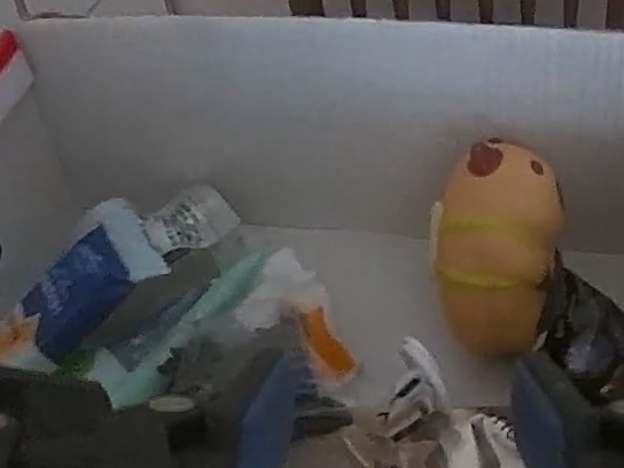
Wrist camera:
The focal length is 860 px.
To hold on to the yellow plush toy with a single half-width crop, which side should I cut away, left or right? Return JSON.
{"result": "left"}
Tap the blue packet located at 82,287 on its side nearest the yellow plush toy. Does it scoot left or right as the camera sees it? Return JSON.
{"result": "left"}
